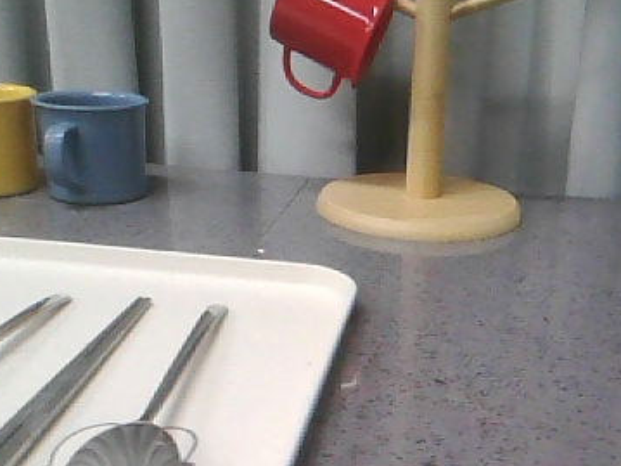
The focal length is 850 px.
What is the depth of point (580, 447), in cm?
32.8
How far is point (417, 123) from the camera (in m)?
0.60
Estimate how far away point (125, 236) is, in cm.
53.4
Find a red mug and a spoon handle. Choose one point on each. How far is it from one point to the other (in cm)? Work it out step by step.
Red mug: at (334, 9), depth: about 55.5 cm
Spoon handle: at (215, 312), depth: about 42.1 cm
Offset in the image plane: about 20.3 cm
Depth offset = 55.5 - 42.1 = 13.4 cm
Distance = sqrt(offset in the image plane^2 + depth offset^2) = sqrt(20.3^2 + 13.4^2) = 24.3 cm
